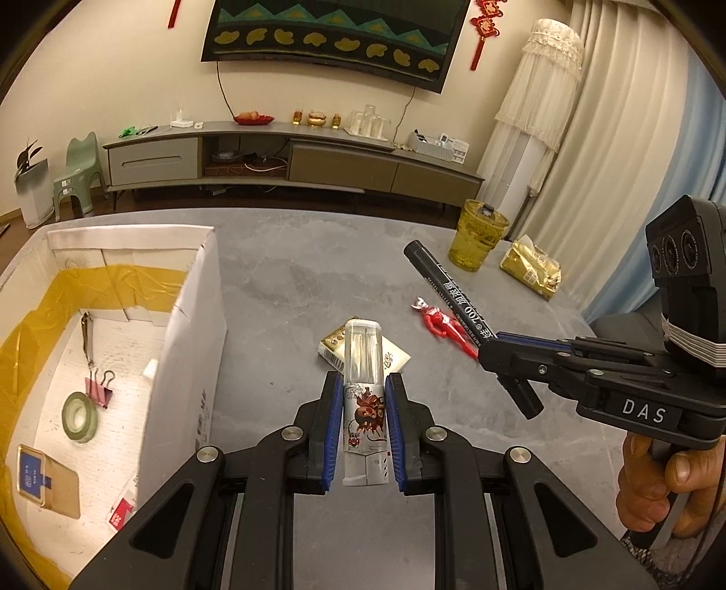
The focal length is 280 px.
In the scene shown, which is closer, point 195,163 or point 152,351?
point 152,351

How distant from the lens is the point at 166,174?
109.9cm

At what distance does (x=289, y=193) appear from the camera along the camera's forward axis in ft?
5.104

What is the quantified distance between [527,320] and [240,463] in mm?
475

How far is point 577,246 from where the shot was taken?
53.01 inches

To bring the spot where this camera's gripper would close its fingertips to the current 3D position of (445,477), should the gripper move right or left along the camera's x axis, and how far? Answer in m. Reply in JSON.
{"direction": "right", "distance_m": 0.022}

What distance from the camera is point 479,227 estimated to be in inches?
16.57

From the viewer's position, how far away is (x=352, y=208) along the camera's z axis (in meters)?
1.566

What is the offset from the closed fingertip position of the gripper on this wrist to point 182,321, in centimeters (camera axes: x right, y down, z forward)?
(-10.1, -2.7, 0.3)

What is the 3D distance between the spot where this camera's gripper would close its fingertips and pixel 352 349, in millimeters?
16

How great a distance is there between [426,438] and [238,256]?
36.4cm

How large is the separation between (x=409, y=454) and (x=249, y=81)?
5.961ft

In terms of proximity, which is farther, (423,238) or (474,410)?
(423,238)

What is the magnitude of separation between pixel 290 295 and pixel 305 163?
1200 millimetres

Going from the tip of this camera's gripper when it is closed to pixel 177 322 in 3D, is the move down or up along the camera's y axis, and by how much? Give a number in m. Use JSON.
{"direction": "up", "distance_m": 0.027}

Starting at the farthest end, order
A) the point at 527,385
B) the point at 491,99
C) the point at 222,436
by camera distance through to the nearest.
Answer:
the point at 491,99 → the point at 222,436 → the point at 527,385

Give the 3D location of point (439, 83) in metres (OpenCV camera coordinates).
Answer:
(0.462, -1.364, 1.241)

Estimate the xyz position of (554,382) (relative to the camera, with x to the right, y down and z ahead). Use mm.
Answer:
(93, 36, 109)

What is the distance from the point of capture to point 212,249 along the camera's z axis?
0.190m

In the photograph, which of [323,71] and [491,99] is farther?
[491,99]

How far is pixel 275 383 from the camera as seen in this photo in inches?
9.60

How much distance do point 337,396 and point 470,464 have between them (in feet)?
0.182

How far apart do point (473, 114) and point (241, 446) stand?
2.143 metres

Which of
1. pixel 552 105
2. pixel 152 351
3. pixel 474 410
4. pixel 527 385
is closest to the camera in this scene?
pixel 527 385

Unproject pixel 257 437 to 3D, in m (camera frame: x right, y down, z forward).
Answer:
(-0.088, 0.107, 0.202)

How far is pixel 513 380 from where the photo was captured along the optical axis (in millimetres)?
137

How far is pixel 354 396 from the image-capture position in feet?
0.385
